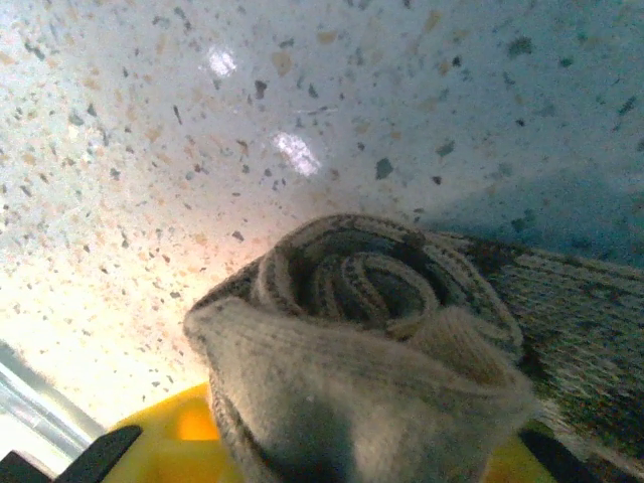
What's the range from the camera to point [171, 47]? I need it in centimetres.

About 7.5 centimetres.

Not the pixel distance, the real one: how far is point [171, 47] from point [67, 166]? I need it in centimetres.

About 4.9 centimetres.

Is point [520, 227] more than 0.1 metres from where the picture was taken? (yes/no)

No.

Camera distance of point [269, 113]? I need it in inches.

About 3.0 inches.

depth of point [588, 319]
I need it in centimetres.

About 6.9 centimetres.

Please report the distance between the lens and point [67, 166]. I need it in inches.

About 4.0 inches.

